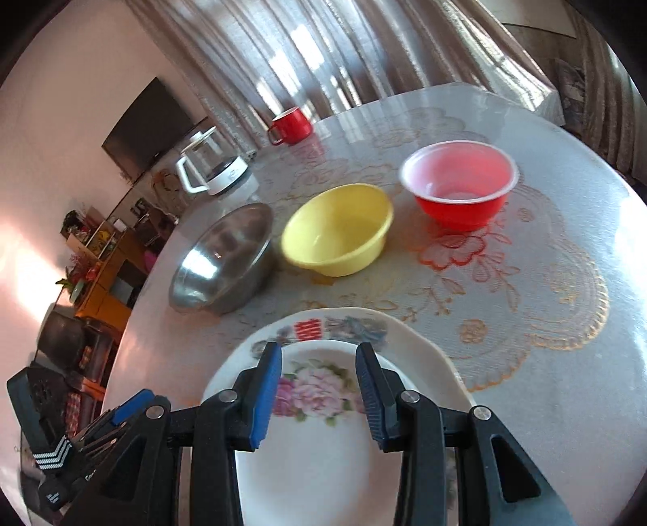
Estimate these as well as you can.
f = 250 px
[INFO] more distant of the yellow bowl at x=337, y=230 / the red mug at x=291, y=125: red mug
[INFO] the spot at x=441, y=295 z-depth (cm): 19.3
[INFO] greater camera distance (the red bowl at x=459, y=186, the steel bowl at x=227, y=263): steel bowl
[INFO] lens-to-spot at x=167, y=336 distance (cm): 35.2
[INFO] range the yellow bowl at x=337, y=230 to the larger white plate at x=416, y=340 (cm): 19.0
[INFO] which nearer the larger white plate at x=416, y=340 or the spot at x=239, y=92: larger white plate at x=416, y=340
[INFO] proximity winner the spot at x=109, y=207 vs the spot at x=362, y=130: spot at x=362, y=130
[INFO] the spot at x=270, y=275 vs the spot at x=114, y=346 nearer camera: spot at x=270, y=275
